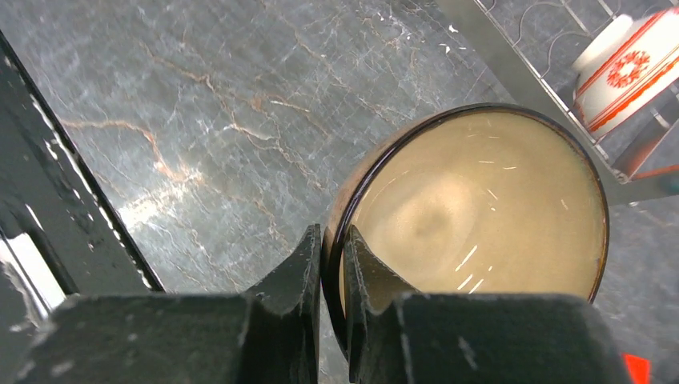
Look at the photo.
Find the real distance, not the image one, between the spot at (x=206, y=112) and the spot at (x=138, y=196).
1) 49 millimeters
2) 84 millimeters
2) 84 millimeters
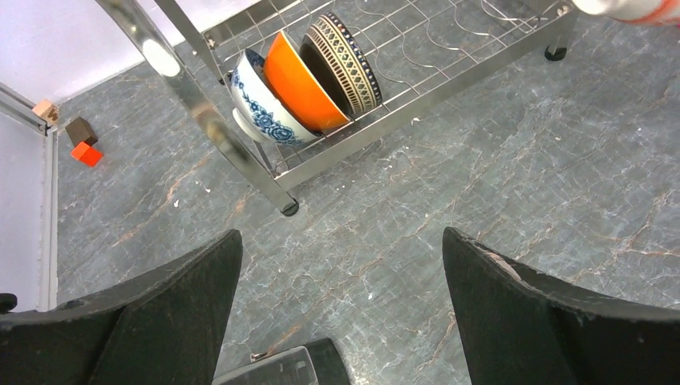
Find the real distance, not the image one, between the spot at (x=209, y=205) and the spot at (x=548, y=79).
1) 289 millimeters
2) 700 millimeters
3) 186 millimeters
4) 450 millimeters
4) 450 millimeters
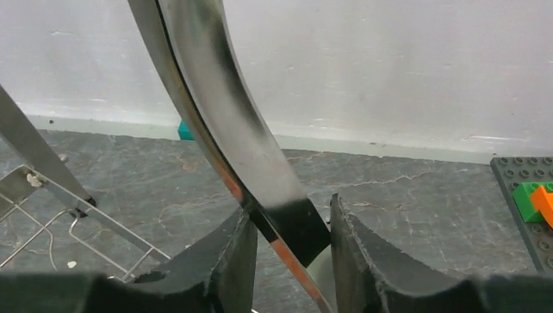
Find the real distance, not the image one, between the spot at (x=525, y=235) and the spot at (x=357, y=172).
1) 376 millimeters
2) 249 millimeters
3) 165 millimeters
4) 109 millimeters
3) 165 millimeters
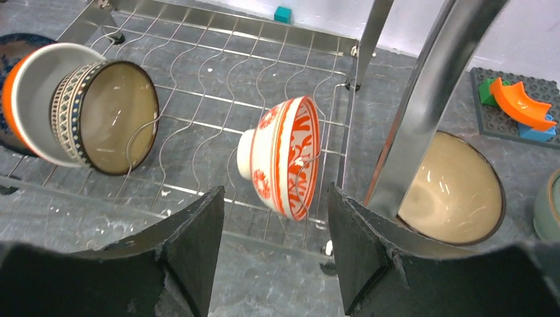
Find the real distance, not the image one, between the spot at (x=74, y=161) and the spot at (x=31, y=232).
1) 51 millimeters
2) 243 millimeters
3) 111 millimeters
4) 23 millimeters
3) 111 millimeters
